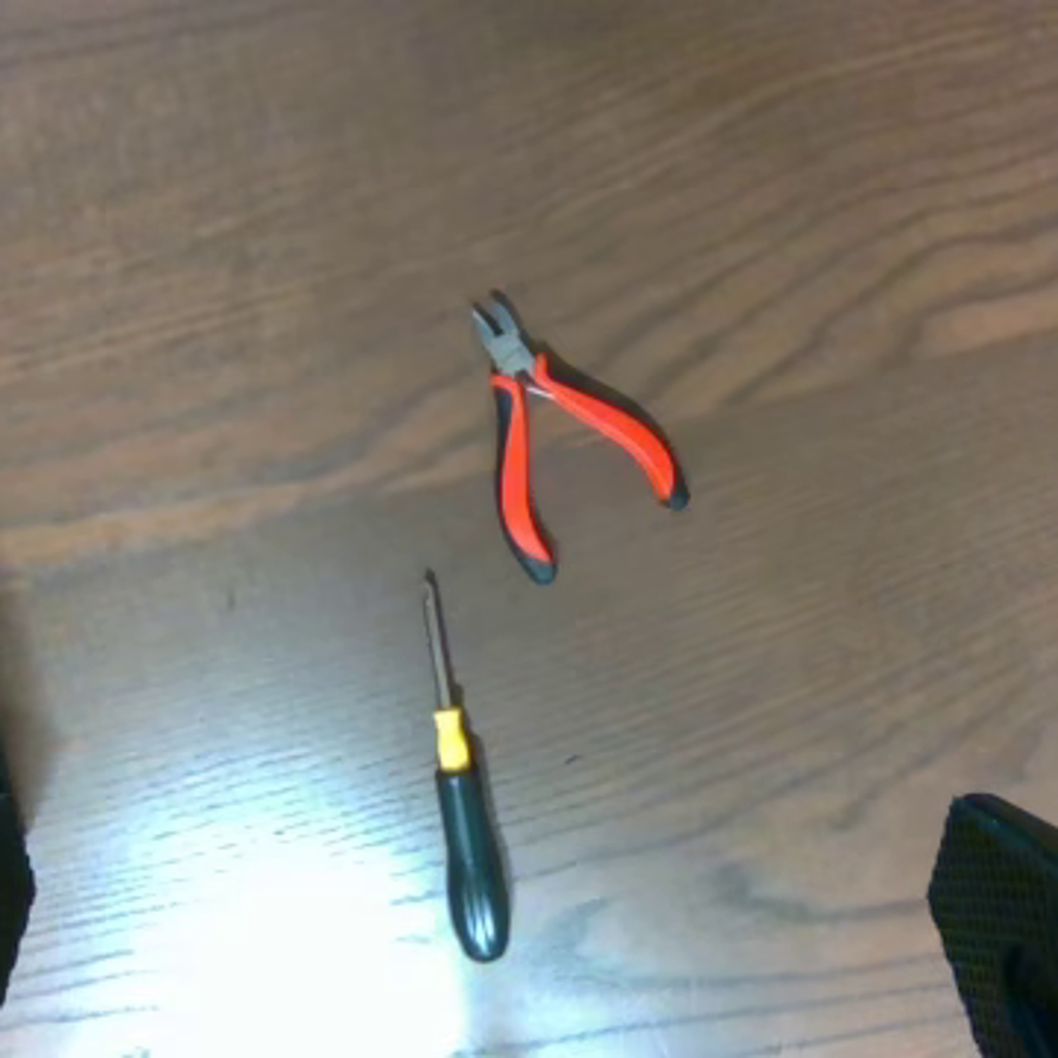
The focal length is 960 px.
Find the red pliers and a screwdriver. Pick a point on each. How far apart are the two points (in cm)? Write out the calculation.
Red pliers: at (530, 371), depth: about 36.5 cm
Screwdriver: at (477, 877), depth: about 36.9 cm
Gap in the image plane: about 19.6 cm
Depth gap = 36.9 - 36.5 = 0.4 cm
Distance = sqrt(gap in the image plane^2 + depth gap^2) = sqrt(19.6^2 + 0.4^2) = 19.6 cm
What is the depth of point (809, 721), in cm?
38.7
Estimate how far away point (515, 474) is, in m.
0.371
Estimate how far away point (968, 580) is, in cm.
38.7
